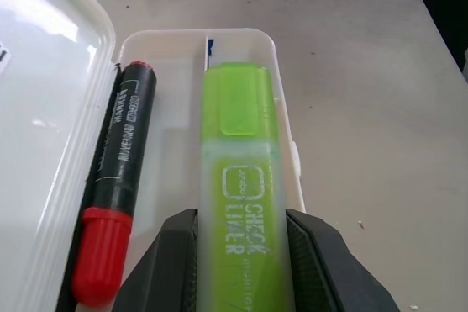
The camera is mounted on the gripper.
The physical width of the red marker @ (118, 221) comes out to 0.016 meters.
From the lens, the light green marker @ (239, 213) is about 0.088 meters away.
